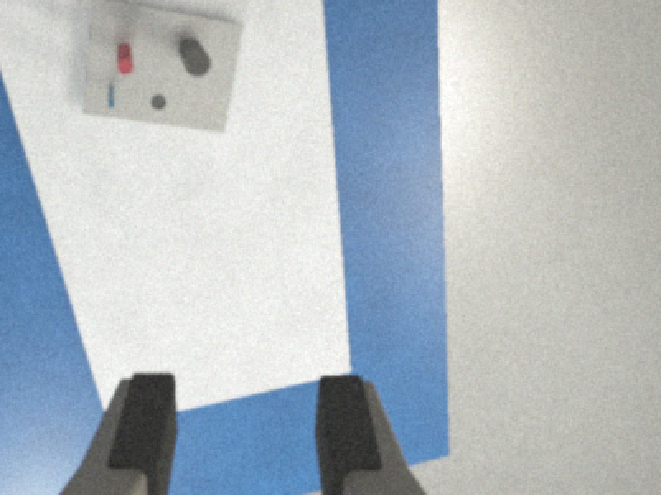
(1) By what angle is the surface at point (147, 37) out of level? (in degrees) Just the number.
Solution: 0
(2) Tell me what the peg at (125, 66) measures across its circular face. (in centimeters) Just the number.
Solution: 0.9
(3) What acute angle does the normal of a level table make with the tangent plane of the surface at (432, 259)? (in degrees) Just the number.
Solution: 90
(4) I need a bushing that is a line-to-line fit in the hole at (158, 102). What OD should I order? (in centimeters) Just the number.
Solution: 1.1
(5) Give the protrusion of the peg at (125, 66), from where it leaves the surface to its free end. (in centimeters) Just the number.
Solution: 5.8
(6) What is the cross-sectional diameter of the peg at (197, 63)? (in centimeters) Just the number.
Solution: 1.7
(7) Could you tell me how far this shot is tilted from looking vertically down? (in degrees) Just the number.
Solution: 31
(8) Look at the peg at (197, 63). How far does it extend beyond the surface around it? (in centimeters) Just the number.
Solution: 4.5
